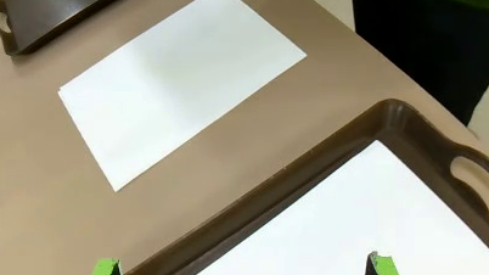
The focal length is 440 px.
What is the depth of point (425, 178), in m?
0.43
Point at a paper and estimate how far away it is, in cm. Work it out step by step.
Pixel: (181, 74)
Endpoints: (85, 141), (263, 19)
Size in the image = sqrt((263 - 85)^2 + (141 - 19)^2) = 216 px
Actual size: about 29.9 cm
Distance = focal length * actual size / size in the image = 440 * 29.9 / 216 = 60.9 cm
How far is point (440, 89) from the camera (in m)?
0.80
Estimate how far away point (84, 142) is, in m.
0.56
